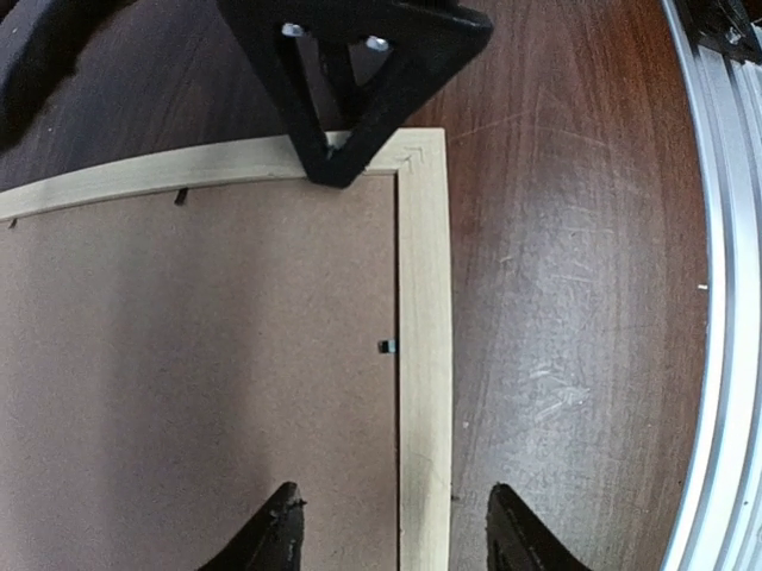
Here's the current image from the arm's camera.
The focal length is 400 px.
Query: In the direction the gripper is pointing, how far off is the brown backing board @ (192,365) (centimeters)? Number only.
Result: 6.1
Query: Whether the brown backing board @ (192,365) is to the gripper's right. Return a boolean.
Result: false
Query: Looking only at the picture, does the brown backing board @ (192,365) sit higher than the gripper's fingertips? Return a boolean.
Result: true
